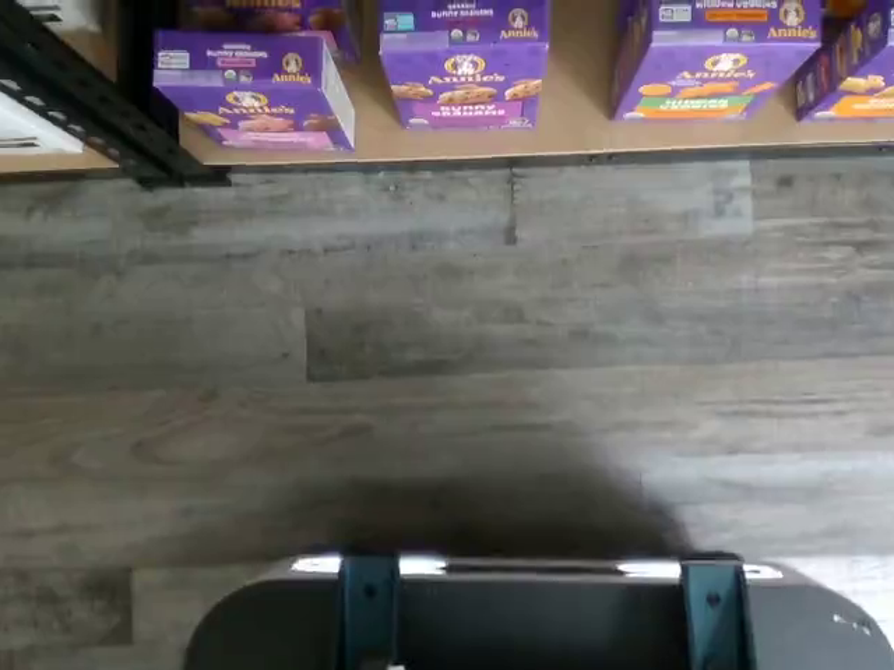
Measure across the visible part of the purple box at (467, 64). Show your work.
Actual span ≈ 13.9 cm
Endpoints: (383, 64), (546, 64)
Span in pixels = 546 - 383 = 163 px
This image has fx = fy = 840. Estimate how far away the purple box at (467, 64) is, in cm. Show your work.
Depth = focal length × actual span / span in pixels = 840 × 13.9 / 163 = 71.6 cm
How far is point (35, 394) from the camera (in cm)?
95.7
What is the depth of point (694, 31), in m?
0.68
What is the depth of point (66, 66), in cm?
64.0
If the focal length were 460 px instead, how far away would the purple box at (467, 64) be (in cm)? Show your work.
Depth = focal length × actual span / span in pixels = 460 × 13.9 / 163 = 39.2 cm
